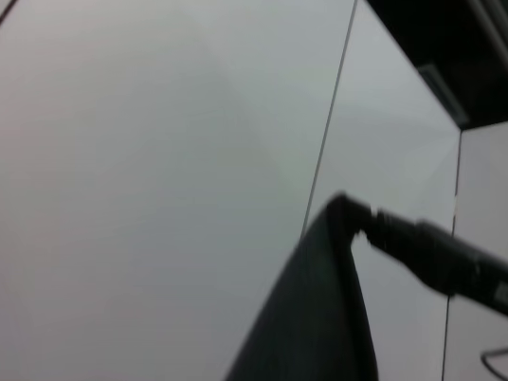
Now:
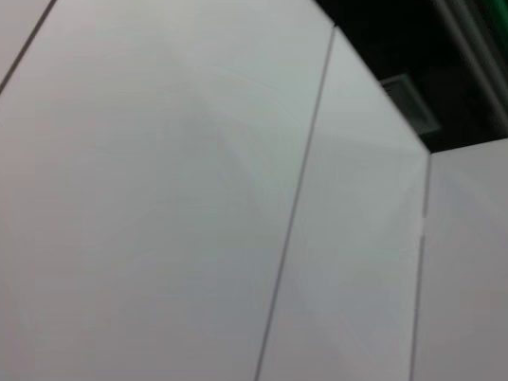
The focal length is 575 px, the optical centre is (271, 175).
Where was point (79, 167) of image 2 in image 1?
[81, 117]
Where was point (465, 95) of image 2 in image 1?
[495, 86]
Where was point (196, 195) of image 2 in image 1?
[210, 156]
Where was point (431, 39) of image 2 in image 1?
[459, 28]
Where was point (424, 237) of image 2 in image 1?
[455, 217]
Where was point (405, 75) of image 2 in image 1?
[432, 65]
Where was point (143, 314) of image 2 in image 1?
[152, 277]
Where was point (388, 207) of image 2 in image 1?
[416, 183]
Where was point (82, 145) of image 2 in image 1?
[86, 94]
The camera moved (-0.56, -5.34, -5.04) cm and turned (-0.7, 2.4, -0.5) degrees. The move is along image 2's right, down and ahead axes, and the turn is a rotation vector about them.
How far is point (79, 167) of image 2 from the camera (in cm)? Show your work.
In image 1: (81, 117)
Lens distortion: small
Corrected for the turn = (81, 117) rotated by (0.7, -2.4, 0.5) degrees = (54, 107)
Shift in y = 107 − 167 = -60 px
Pixels from centre = 107 − 175 = -68 px
Depth = (focal length × move down − pixels from centre × move ahead) ÷ shift = (575 × (-5.34) − (-68) × (-5.04)) ÷ (-60) = (-3070.5 − 342.72) ÷ (-60) = -3413.22 ÷ (-60) = 56.9 cm
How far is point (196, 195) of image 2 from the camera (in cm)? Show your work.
In image 1: (210, 156)
Lens distortion: small
Corrected for the turn = (210, 156) rotated by (0.7, -2.4, 0.5) degrees = (186, 148)
Shift in y = 148 − 195 = -47 px
Pixels from centre = 148 − 175 = -27 px
Depth = (focal length × move down − pixels from centre × move ahead) ÷ shift = (575 × (-5.34) − (-27) × (-5.04)) ÷ (-47) = (-3070.5 − 136.08) ÷ (-47) = -3206.58 ÷ (-47) = 68.2 cm
